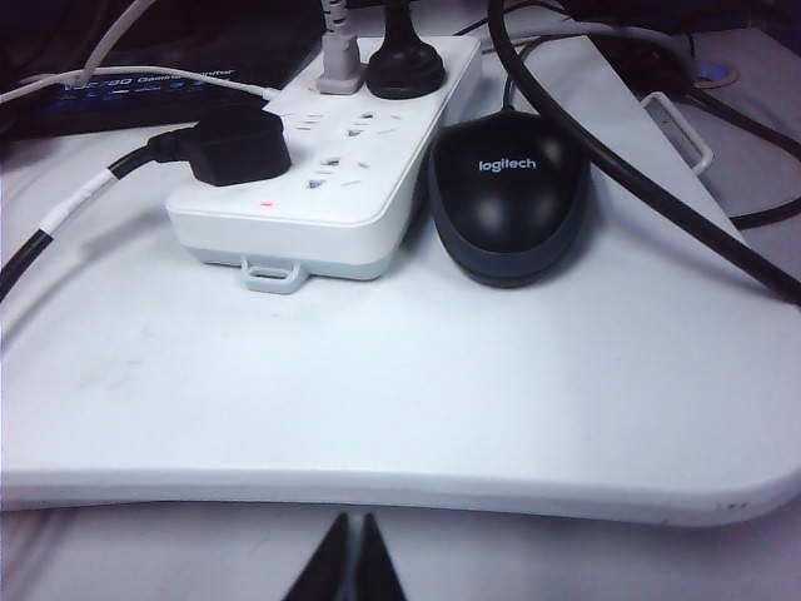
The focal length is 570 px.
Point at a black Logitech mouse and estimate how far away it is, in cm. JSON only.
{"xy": [507, 178], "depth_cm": 20.1}
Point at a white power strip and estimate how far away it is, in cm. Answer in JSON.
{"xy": [332, 218], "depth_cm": 20.3}
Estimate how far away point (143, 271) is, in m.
0.238
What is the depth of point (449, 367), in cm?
18.4
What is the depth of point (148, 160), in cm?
23.7
